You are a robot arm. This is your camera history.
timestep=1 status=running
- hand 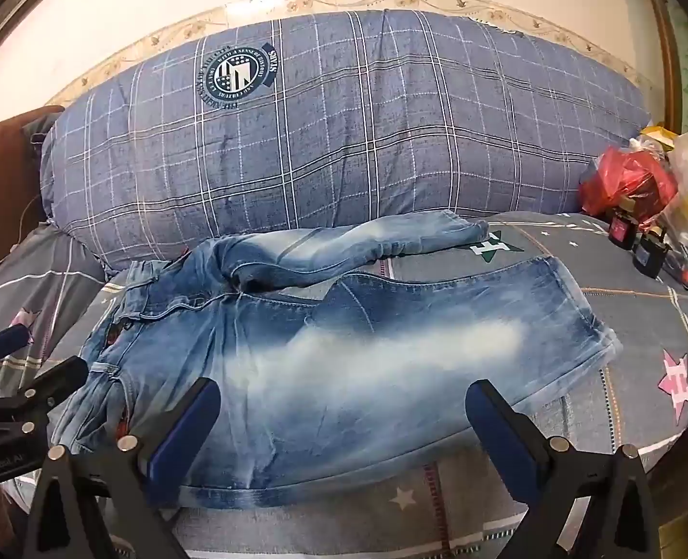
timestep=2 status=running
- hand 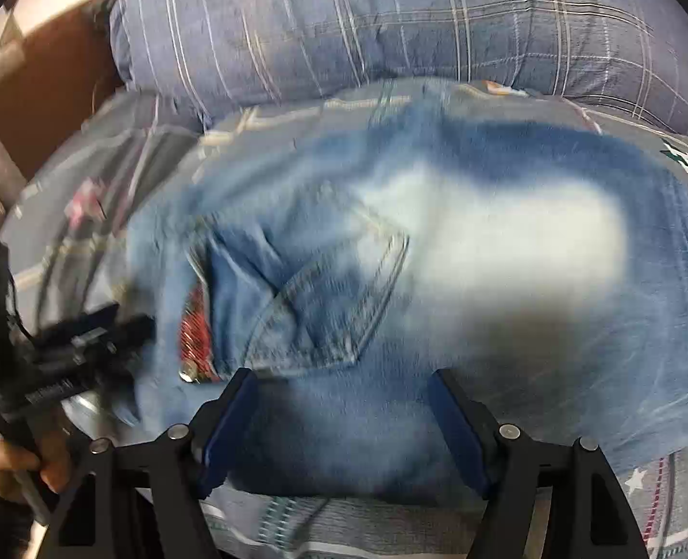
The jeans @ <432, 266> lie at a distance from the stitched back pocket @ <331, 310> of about 53 millimeters.
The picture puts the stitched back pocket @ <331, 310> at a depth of 136 millimeters.
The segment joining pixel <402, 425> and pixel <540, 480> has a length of 67 millimeters.
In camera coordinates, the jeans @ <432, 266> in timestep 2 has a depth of 139 millimeters.
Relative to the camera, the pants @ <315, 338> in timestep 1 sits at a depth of 244 millimeters.
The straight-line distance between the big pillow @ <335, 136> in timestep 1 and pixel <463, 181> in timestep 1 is 249 millimeters.
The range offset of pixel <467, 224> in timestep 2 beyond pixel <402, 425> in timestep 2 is 28 millimeters.
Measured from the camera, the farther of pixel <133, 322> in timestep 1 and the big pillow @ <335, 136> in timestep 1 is the big pillow @ <335, 136> in timestep 1.
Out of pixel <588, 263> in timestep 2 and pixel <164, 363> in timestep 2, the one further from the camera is pixel <164, 363> in timestep 2.
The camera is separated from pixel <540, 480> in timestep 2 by 53 millimeters.
